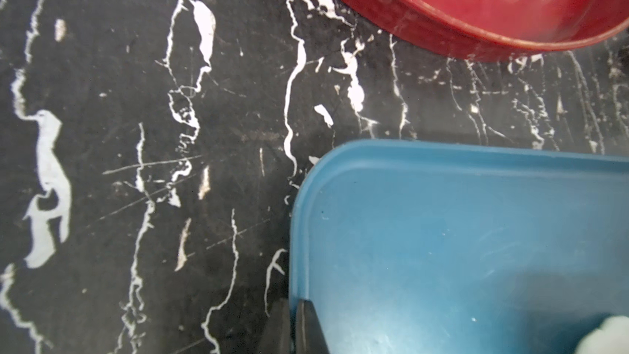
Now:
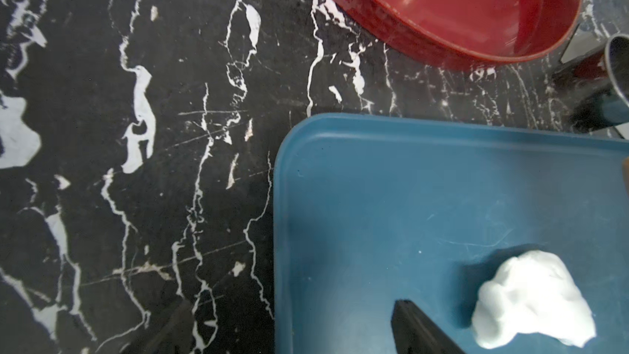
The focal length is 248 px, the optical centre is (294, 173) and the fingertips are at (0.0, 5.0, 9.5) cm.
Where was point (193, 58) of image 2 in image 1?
[120, 89]
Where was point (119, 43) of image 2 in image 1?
[11, 80]
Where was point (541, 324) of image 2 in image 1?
out of view
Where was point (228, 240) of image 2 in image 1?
[180, 341]
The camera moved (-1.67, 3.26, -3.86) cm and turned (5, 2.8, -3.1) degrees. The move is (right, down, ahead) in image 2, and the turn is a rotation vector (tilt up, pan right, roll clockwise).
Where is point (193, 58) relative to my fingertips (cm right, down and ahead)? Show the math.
Match in image 1: (120, 89)
Lens distortion: small
Corrected for the turn = (120, 89) rotated by (-5, -2.8, 3.1) degrees = (111, 100)
Parallax in x = 111 - 193 = -82 px
Pixels from centre = 111 - 294 = -183 px
Depth = (focal length * move right - pixels from centre * move ahead) / parallax = (248 * (-1.67) - (-183) * (-3.86)) / (-82) = (-414.16 - 706.38) / (-82) = -1120.54 / (-82) = 13.7 cm
Right of the camera: about -5.6 cm
Down from the camera: about -5.9 cm
Offset = (right, down, depth) - fingertips = (-5.6, -5.9, 13.7) - (0.0, 5.0, 9.5) = (-5.6, -10.9, 4.2) cm
Between the fingers? no
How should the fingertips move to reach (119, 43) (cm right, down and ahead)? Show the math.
Match in image 1: (11, 80)
Lens distortion: small
Corrected for the turn = (11, 80) rotated by (-5, -2.8, 3.1) degrees = (-3, 84)
Parallax in x = -3 - 119 = -122 px
Pixels from centre = -3 - 294 = -297 px
Depth = (focal length * move right - pixels from centre * move ahead) / parallax = (248 * (-1.67) - (-297) * (-3.86)) / (-122) = (-414.16 - 1146.42) / (-122) = -1560.58 / (-122) = 12.8 cm
Right of the camera: about -9.0 cm
Down from the camera: about -6.3 cm
Offset = (right, down, depth) - fingertips = (-9.0, -6.3, 12.8) - (0.0, 5.0, 9.5) = (-9.0, -11.3, 3.3) cm
Between the fingers? no
